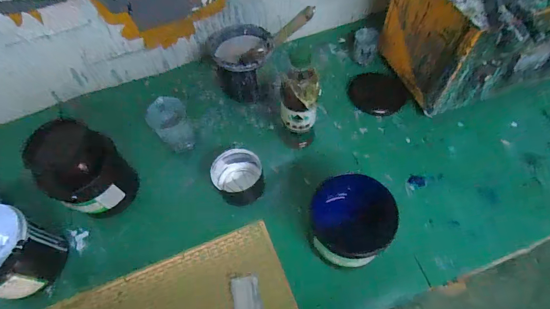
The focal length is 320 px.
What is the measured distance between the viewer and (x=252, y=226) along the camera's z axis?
1.845ft

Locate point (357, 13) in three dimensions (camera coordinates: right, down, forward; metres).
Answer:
(0.223, -0.379, 0.861)

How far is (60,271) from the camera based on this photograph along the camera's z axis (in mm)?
544

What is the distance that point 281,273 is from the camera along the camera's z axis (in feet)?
1.713

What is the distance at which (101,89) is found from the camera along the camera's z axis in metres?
0.776

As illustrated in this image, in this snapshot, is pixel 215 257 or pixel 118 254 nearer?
pixel 215 257

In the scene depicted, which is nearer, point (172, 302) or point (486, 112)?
point (172, 302)

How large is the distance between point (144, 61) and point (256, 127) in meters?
0.319

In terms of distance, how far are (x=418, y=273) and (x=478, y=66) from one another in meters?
0.378

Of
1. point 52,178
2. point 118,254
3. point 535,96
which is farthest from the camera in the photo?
point 535,96

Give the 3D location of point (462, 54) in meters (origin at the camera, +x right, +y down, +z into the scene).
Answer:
(0.312, -0.167, 0.530)

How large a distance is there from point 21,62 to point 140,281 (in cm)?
52.5

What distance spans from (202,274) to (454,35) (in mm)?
583

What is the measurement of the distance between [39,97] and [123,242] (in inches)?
16.41

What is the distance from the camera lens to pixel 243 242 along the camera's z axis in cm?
54.8

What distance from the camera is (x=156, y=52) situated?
747 millimetres

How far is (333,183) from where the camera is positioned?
0.501 meters

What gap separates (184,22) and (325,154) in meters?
0.429

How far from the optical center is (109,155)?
532mm

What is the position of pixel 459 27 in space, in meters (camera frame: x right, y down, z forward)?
(0.303, -0.208, 0.521)

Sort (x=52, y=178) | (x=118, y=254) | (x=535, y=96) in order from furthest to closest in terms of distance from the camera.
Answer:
(x=535, y=96) > (x=118, y=254) > (x=52, y=178)

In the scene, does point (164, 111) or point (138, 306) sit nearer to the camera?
point (138, 306)

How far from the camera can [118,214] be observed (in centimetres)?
59.7
